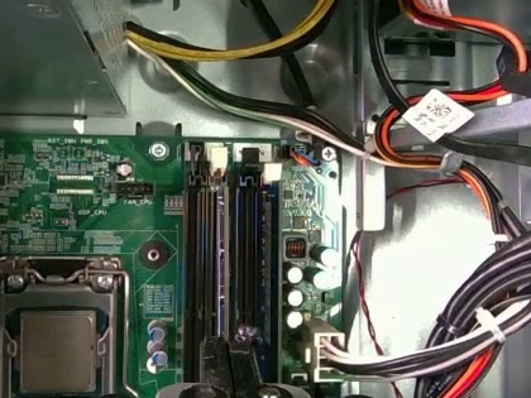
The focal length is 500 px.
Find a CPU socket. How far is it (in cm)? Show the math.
Location: (61, 337)
Opposite edges: (0, 340), (122, 340)
Apparent size = 122 − 0 = 122 px
Actual size ≈ 4.8 cm
Depth = focal length × actual size / apparent size = 500 × 4.8 / 122 = 19.7 cm
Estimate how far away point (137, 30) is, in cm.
19.9
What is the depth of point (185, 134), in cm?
22.3
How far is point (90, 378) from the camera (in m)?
0.201
